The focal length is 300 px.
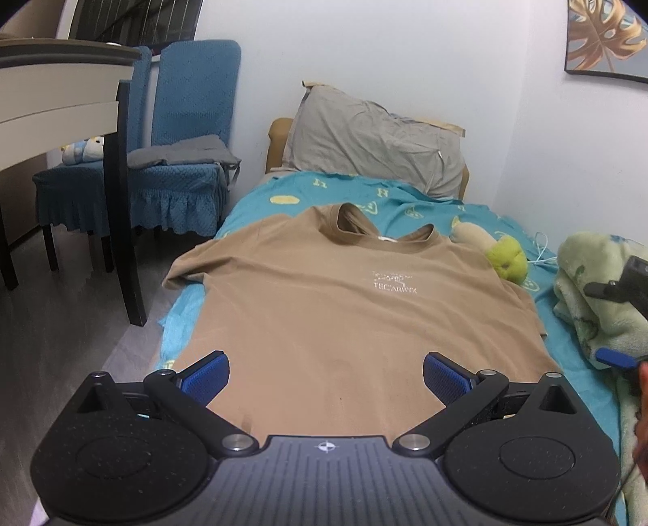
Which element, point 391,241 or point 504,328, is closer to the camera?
point 504,328

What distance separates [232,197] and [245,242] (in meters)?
0.917

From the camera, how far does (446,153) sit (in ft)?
3.435

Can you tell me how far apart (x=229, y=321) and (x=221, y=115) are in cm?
112.7

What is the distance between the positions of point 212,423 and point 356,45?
137.9 cm

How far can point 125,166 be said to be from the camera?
1.904 feet

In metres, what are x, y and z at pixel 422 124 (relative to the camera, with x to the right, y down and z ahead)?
(0.388, -0.639, 1.061)

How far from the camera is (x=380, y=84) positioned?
1.063 metres

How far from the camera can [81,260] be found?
1.002 m

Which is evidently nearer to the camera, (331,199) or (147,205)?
(331,199)

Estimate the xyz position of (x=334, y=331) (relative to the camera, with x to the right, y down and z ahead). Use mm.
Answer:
(8, 54, 330)

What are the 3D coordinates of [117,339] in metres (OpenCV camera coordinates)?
(-0.636, 0.174, 0.745)

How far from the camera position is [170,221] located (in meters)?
0.912

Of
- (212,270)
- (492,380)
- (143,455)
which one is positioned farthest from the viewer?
(212,270)

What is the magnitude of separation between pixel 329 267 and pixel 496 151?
4.228 feet

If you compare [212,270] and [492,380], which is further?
[212,270]

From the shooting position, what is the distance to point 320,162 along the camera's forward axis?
3.270 ft

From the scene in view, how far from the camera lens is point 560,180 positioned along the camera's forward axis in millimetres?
902

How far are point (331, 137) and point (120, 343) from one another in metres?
0.967

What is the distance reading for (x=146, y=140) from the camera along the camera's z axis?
3.567ft

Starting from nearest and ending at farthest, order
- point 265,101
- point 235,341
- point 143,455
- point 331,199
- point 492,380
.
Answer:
point 143,455 < point 492,380 < point 235,341 < point 331,199 < point 265,101

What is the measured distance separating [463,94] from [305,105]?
737 millimetres

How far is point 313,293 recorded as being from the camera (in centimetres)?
38.6
